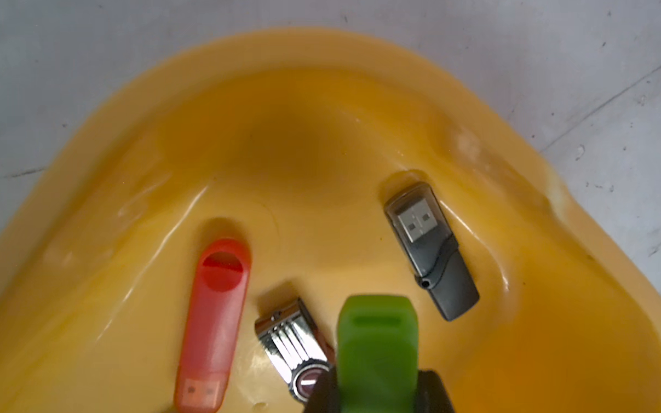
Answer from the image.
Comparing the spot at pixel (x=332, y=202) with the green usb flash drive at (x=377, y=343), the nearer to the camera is the green usb flash drive at (x=377, y=343).
